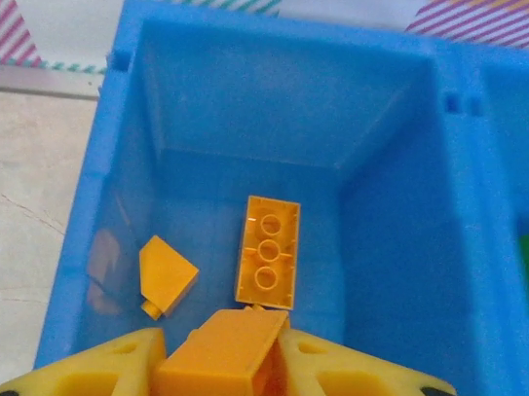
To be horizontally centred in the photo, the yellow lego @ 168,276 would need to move right.
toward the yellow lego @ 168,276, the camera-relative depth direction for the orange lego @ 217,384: farther
